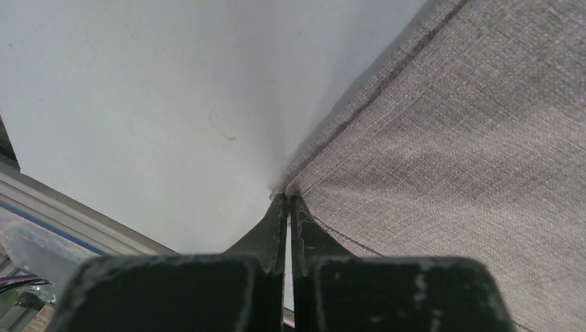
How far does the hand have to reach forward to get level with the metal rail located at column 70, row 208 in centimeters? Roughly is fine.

5 cm

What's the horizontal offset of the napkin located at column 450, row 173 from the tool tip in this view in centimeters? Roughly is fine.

right by 6 cm

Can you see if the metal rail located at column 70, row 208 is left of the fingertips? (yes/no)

yes

